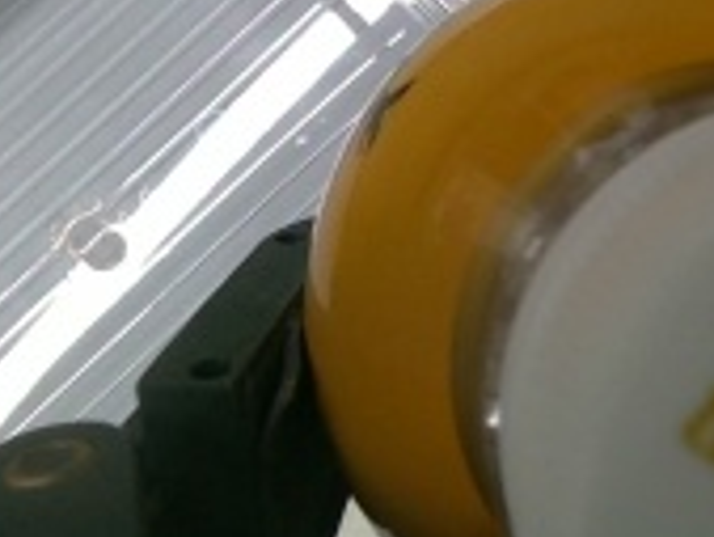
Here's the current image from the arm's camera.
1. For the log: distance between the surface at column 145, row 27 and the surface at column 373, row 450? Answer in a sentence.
In the real scene, the surface at column 145, row 27 and the surface at column 373, row 450 are separated by 24.1 centimeters, point to point.
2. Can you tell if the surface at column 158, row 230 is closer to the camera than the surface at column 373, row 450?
no
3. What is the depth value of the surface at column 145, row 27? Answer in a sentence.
Relative to the camera, the surface at column 145, row 27 sits at a depth of 30.4 centimeters.
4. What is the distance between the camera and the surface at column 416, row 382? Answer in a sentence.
From the viewpoint of this photo, the surface at column 416, row 382 is 8.8 centimeters away.
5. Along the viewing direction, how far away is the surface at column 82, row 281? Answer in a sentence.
The camera sees the surface at column 82, row 281 at a depth of 31.7 centimeters.
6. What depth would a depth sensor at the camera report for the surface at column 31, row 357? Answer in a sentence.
From the viewpoint of this photo, the surface at column 31, row 357 is 32.3 centimeters away.
